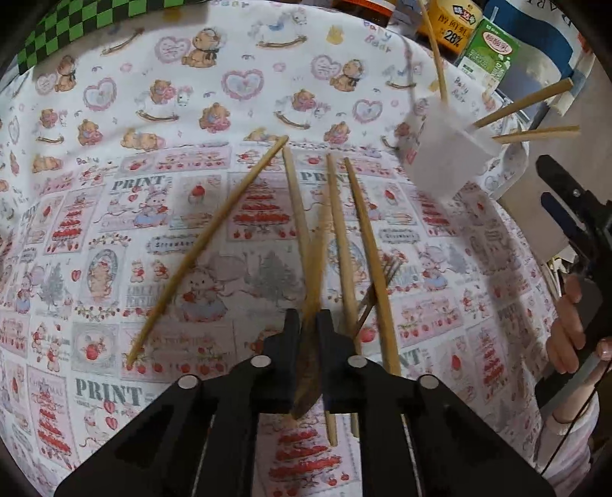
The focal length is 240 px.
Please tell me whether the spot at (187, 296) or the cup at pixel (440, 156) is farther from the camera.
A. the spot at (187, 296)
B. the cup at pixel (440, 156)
B
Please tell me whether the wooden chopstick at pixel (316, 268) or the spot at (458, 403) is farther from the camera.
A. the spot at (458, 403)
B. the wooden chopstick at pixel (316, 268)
B
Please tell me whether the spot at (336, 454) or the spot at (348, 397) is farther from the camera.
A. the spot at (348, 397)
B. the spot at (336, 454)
B
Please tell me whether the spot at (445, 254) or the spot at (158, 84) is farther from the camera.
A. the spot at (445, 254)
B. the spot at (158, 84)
A
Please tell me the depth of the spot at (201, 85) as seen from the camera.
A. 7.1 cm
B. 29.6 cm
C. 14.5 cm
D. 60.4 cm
C
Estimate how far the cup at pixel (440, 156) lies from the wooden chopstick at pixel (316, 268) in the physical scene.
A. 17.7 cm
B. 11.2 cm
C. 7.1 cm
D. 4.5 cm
A
